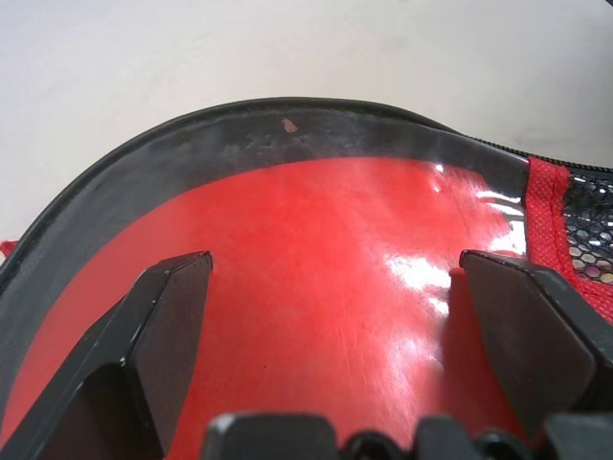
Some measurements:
**Which one is more in the foreground, the table tennis paddle at (x=326, y=287) or the spot at (x=378, y=116)?
1. the spot at (x=378, y=116)
2. the table tennis paddle at (x=326, y=287)**
2

**Which one's nearer, the spot at (x=101, y=195) or the spot at (x=215, y=397)?
1. the spot at (x=215, y=397)
2. the spot at (x=101, y=195)**
1

**Depth-wise, which is further back, the spot at (x=139, y=212) or the spot at (x=298, y=101)?
1. the spot at (x=139, y=212)
2. the spot at (x=298, y=101)**
2

**At what distance from the camera does the spot at (x=338, y=286) appear?
1. 0.186 meters
2. 0.064 meters
3. 0.038 meters
4. 0.109 meters**
4

**Any idea how far the spot at (x=101, y=195) is from the table tennis paddle at (x=326, y=287)?
1. 0.082 meters
2. 0.315 meters
3. 0.620 meters
4. 0.160 meters**
1

**Depth reading at the spot at (x=308, y=281)?
1. 0.229 meters
2. 0.110 meters
3. 0.473 meters**
2

